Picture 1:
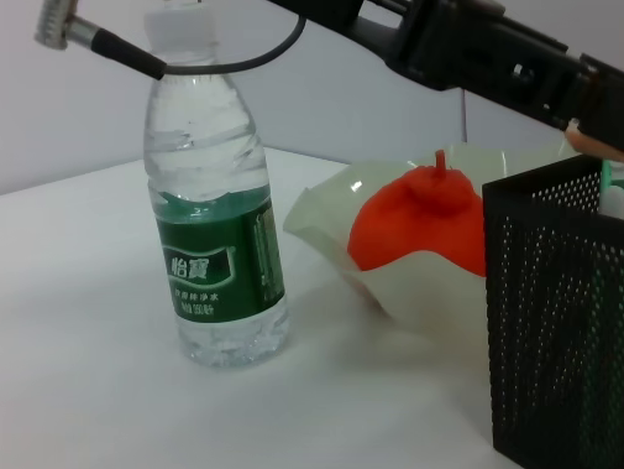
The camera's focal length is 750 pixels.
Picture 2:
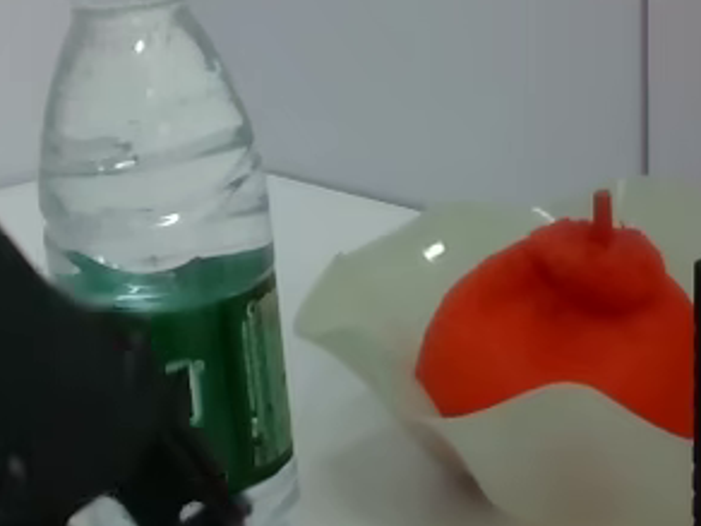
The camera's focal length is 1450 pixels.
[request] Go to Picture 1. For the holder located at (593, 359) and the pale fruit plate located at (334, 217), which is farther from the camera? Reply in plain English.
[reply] Seen from the camera, of the holder located at (593, 359) and the pale fruit plate located at (334, 217) the further one is the pale fruit plate.
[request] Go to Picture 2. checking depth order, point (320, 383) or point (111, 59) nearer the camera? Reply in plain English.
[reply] Depth-wise, of point (320, 383) and point (111, 59), the nearer is point (111, 59).
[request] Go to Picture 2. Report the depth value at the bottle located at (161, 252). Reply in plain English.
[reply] The picture puts the bottle located at (161, 252) at a depth of 14.3 inches.
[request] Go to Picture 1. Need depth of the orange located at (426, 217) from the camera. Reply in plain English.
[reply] Seen from the camera, the orange located at (426, 217) lies at a depth of 16.3 inches.
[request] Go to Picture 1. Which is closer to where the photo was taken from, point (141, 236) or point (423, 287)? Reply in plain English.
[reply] Between point (141, 236) and point (423, 287), the one closer to the camera is point (423, 287).
